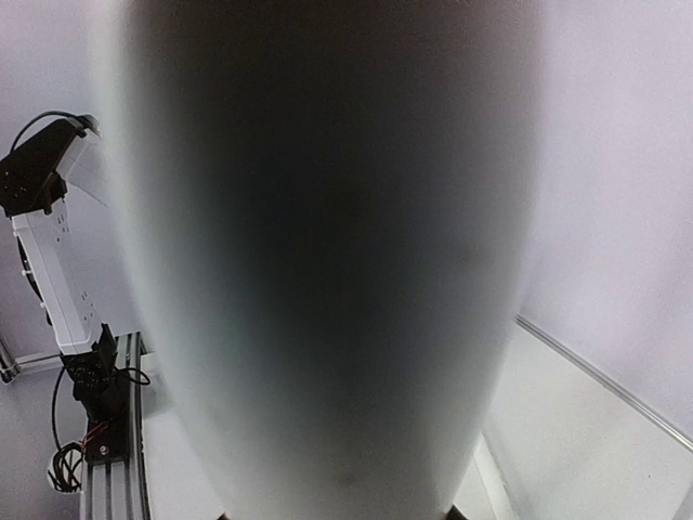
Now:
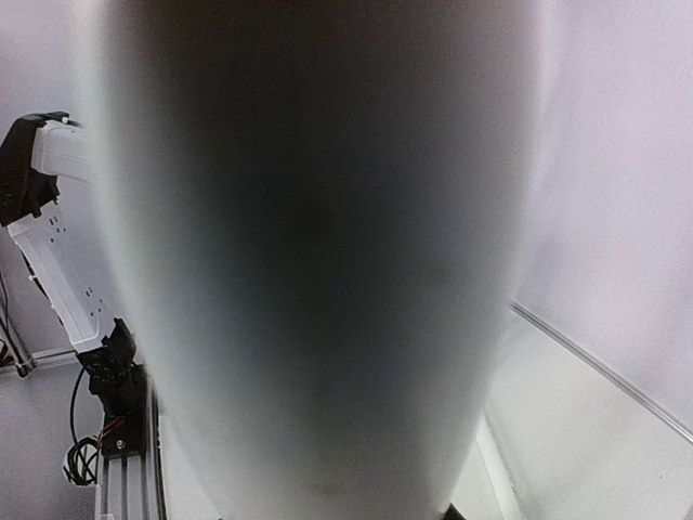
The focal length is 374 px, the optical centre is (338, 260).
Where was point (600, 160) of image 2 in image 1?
[585, 162]
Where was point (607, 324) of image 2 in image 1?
[594, 324]
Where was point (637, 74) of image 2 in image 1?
[622, 75]
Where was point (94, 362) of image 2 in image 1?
[79, 366]
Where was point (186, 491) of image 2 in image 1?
[172, 497]
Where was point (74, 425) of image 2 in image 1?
[56, 431]
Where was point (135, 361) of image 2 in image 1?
[118, 366]
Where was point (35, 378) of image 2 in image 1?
[18, 383]
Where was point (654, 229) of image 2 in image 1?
[640, 228]
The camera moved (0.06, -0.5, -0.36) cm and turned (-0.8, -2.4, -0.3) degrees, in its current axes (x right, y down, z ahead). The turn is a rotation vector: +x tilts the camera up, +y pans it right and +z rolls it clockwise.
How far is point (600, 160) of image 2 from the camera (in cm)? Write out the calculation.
In image 1: (585, 162)
Lens distortion: too large to triangulate
Estimated depth: about 51.0 cm
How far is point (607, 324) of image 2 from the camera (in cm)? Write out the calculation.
In image 1: (594, 324)
Lens distortion: too large to triangulate
Estimated depth: about 55.1 cm
